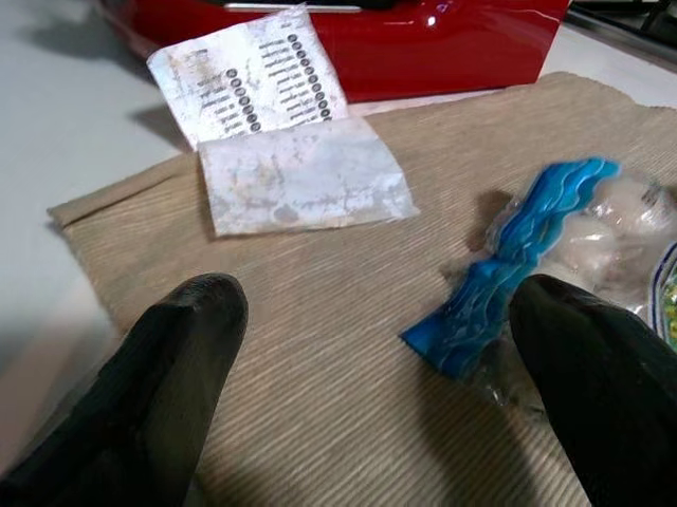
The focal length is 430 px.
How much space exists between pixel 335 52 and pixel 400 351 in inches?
5.89

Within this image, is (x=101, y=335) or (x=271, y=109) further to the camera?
(x=271, y=109)

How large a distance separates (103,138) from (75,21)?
0.425 feet

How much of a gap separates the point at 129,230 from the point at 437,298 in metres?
0.10

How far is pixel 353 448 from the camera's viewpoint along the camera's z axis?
9.6cm

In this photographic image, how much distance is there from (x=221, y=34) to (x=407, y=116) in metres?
0.09

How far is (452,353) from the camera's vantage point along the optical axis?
0.11m

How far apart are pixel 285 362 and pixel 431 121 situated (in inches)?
6.02

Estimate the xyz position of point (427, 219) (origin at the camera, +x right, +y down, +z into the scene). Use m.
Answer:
(0.033, -0.014, 0.159)

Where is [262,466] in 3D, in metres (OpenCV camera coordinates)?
(-0.016, 0.045, 0.092)

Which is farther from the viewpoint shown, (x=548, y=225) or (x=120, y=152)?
(x=120, y=152)

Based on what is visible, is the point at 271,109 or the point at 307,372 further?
the point at 271,109

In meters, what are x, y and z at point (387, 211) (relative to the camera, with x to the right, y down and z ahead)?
(0.018, -0.016, 0.158)

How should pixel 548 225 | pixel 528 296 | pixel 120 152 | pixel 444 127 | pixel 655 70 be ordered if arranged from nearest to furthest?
pixel 528 296 < pixel 548 225 < pixel 120 152 < pixel 444 127 < pixel 655 70

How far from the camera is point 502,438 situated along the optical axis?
0.10m

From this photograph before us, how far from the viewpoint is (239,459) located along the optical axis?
9.3 centimetres

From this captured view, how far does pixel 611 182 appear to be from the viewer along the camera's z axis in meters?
0.14

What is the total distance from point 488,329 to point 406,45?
0.533 ft

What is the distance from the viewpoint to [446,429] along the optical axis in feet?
0.33

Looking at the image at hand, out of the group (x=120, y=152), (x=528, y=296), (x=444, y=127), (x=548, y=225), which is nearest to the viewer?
(x=528, y=296)

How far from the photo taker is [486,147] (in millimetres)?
204

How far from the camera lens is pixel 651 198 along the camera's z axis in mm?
137

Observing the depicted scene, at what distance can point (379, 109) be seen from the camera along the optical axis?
22.3cm
